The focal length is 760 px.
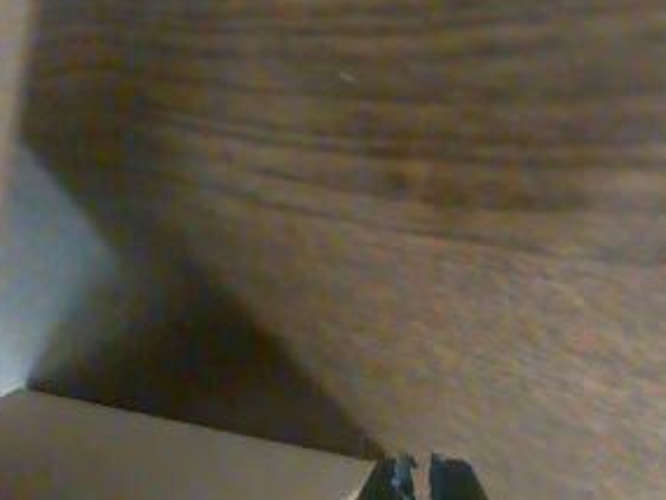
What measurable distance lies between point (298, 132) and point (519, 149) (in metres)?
0.05

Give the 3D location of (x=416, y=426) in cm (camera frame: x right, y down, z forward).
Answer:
(1.7, 3.6, 15.7)

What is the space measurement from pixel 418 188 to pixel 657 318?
1.80 inches

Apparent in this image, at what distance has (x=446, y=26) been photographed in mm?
115

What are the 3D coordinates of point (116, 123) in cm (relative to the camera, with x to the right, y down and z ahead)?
(-5.2, -3.1, 19.3)

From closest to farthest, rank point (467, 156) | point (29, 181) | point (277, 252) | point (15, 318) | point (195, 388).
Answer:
point (467, 156) < point (277, 252) < point (195, 388) < point (29, 181) < point (15, 318)

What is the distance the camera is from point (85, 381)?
0.27 metres

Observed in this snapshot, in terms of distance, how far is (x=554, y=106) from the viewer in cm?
10.8

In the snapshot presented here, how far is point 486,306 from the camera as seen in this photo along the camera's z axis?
5.19 inches

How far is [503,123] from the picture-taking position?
0.378 ft

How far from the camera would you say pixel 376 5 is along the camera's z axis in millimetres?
124

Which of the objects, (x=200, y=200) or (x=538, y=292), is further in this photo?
(x=200, y=200)

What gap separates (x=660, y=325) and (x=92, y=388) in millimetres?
203

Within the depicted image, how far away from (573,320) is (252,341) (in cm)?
9.0

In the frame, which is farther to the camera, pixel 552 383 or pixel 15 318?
pixel 15 318

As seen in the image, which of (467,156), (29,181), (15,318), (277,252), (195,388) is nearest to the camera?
(467,156)

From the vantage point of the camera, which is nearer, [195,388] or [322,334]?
[322,334]

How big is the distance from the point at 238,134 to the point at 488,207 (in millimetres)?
62

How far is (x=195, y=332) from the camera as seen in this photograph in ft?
0.67

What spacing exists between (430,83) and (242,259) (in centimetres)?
7.2

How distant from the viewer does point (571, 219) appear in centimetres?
11.3

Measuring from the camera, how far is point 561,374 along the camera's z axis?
0.413 ft

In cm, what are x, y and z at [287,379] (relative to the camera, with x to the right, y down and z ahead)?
(-1.0, 3.0, 18.4)
